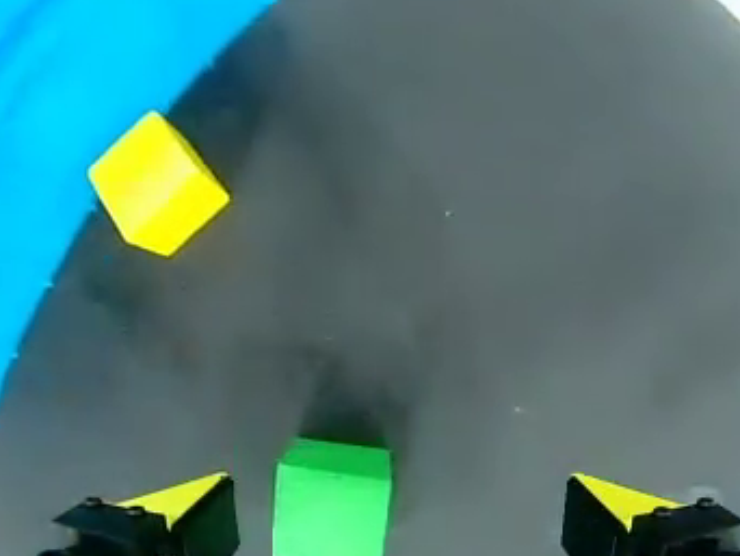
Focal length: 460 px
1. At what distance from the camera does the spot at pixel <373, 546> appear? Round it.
4 inches
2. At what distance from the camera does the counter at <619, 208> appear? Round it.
5 inches
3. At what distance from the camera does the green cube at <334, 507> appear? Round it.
4 inches
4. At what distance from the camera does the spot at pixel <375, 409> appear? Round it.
5 inches
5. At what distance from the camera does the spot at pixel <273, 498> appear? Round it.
5 inches
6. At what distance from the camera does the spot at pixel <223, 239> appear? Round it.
6 inches
